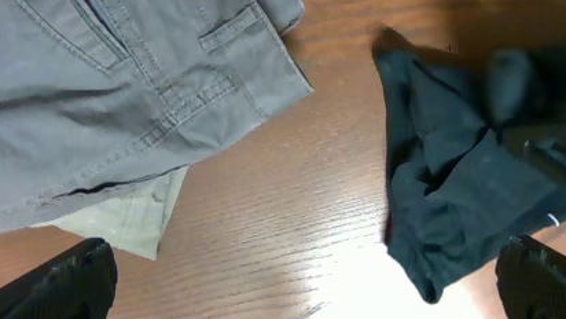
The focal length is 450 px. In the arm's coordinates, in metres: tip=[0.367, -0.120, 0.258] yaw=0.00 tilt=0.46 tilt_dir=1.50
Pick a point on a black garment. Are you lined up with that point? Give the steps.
Black garment: pixel (471, 198)
Where the gripper would land: (295, 145)
Error right in the picture ≈ 0.136 m
Error up in the picture ≈ -0.036 m
Picture right, in the arm's axes = (cos(yaw), sin(yaw)) = (cos(0.00), sin(0.00)) = (1.000, 0.000)
Picture up, in the arm's axes = (-sin(yaw), cos(yaw)) = (0.000, 1.000)
Move = error right · picture right + error up · picture up = 0.136 · (1.000, 0.000) + (-0.036) · (0.000, 1.000) = (0.136, -0.036) m
Goal = tip + move = (0.367, -0.120) + (0.136, -0.036) = (0.503, -0.156) m
Distance to move = √(0.136² + (-0.036)²) = 0.141 m
Lined up (within 0.02 m)? 0.141 ≥ 0.02, so no
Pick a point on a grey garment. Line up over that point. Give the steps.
Grey garment: pixel (83, 0)
Where the gripper would land: (295, 145)
Error right in the picture ≈ -0.124 m
Error up in the picture ≈ 0.092 m
Picture right, in the arm's axes = (cos(yaw), sin(yaw)) = (cos(0.00), sin(0.00)) = (1.000, 0.000)
Picture up, in the arm's axes = (-sin(yaw), cos(yaw)) = (0.000, 1.000)
Move = error right · picture right + error up · picture up = -0.124 · (1.000, 0.000) + 0.092 · (0.000, 1.000) = (-0.124, 0.092) m
Goal = tip + move = (0.367, -0.120) + (-0.124, 0.092) = (0.243, -0.028) m
Distance to move = √((-0.124)² + 0.092²) = 0.154 m
Lined up to begin with (within 0.02 m)? 0.154 ≥ 0.02, so no
